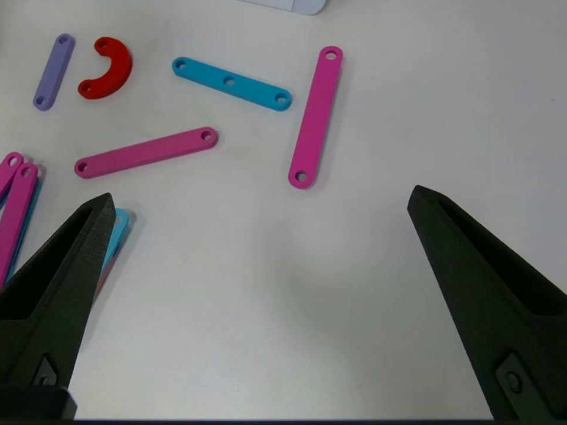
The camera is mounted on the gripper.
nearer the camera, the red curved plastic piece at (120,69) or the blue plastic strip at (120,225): the blue plastic strip
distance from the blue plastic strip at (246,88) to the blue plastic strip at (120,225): 15.7cm
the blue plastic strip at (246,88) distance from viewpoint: 33.0cm
